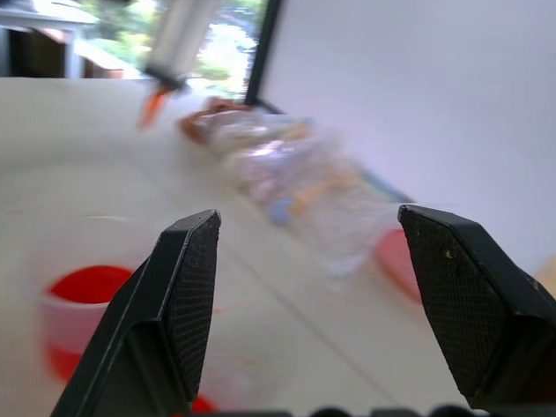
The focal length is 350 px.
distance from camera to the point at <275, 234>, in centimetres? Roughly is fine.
The z-distance from the camera to the point at <275, 234> is 49cm.
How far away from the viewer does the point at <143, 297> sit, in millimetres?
The distance between the lens and the point at <143, 297> is 63mm.
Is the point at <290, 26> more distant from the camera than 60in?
Nope
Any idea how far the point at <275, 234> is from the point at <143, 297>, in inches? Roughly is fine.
The real-world distance between the point at <275, 234> and the point at <143, 297> is approximately 17in.
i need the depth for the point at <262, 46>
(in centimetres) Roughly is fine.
The point at <262, 46> appears at a camera distance of 88cm.
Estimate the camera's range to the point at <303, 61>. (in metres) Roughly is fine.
Relative to the camera, the point at <303, 61> sits at a depth of 0.82m.
